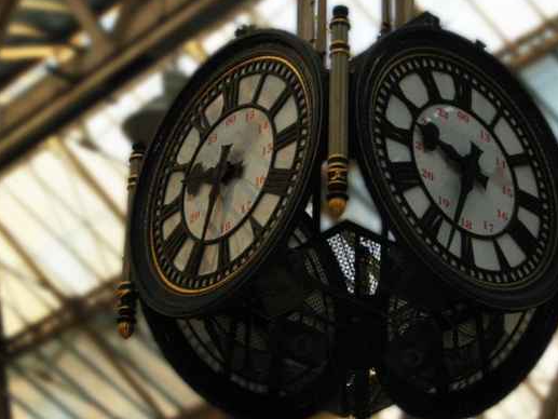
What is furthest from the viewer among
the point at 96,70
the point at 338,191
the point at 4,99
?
the point at 4,99

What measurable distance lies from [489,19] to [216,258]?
13.3 m

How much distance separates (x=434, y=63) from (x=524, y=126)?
1.92ft

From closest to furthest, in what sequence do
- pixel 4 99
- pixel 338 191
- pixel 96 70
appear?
pixel 338 191
pixel 96 70
pixel 4 99

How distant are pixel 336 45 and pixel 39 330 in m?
19.0

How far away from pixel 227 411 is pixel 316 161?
67.0 inches

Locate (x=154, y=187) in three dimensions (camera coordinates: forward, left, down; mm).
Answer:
(8622, 567, -101)

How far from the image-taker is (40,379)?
27.4 meters

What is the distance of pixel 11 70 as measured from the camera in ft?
74.4

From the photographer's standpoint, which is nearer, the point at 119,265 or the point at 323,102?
the point at 323,102

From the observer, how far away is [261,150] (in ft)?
26.5

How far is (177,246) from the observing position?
829 cm

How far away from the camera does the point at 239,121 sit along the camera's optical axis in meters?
8.33

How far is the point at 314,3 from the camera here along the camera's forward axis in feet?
29.3

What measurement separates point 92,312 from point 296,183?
60.4ft

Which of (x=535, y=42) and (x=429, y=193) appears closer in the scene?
(x=429, y=193)

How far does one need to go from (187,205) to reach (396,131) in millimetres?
1066

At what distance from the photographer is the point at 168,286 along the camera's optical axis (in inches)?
322

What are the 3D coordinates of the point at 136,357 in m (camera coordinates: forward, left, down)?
(27.02, 2.04, 2.13)

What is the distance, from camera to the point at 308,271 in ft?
26.2

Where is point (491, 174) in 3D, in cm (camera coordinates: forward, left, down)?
(827, -94, -15)

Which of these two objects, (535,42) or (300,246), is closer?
(300,246)

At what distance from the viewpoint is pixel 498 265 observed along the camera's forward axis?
314 inches
